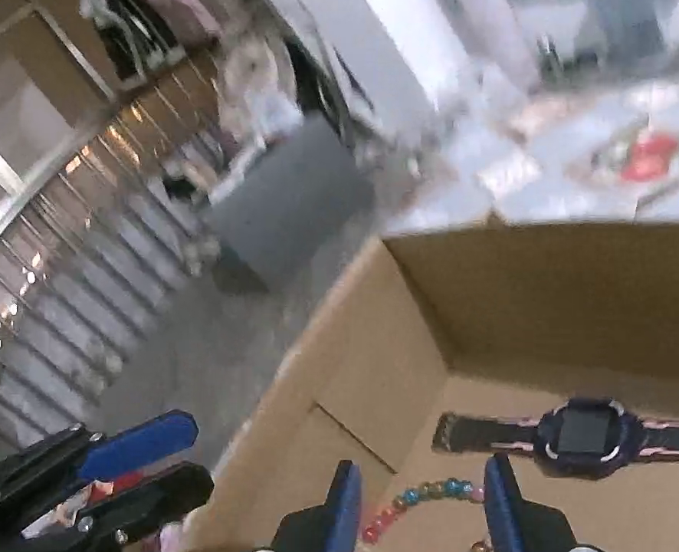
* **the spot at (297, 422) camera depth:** 0.8 ft
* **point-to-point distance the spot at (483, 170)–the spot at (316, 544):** 1.6 ft
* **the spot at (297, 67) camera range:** 6.6 ft
